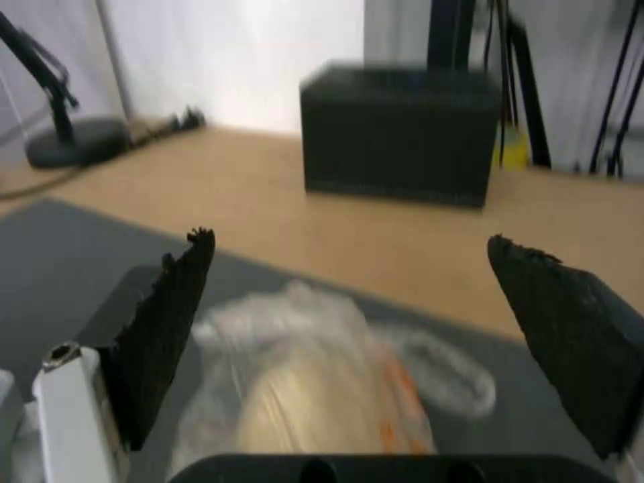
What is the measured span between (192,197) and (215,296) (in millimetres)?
155

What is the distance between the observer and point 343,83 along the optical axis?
355 mm

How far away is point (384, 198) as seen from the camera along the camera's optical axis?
1.135 ft

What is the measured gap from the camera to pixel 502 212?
1.032 ft

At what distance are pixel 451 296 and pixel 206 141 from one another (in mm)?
421

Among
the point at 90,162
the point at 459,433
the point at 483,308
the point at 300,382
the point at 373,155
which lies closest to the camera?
the point at 300,382

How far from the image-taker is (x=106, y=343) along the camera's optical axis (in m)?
0.071

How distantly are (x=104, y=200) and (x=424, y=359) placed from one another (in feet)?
1.203

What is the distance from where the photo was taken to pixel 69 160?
1.546 ft

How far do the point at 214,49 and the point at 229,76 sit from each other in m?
0.043

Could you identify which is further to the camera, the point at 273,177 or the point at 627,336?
the point at 273,177

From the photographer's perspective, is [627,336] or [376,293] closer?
[627,336]

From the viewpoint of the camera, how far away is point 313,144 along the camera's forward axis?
1.181 ft

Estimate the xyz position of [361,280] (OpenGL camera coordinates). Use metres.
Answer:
(0.029, -0.021, -0.252)

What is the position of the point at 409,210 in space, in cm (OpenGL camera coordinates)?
(8.5, 2.4, -32.5)

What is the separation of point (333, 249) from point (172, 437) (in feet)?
0.519

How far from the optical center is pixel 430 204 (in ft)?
1.092

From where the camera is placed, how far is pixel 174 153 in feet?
1.567

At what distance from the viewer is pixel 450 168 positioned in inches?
12.88

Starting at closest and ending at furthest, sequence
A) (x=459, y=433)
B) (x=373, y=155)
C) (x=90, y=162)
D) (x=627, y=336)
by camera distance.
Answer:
(x=627, y=336) → (x=459, y=433) → (x=373, y=155) → (x=90, y=162)

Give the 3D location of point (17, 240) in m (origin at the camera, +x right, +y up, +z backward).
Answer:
(-0.291, 0.002, -0.312)

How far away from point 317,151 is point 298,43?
205mm
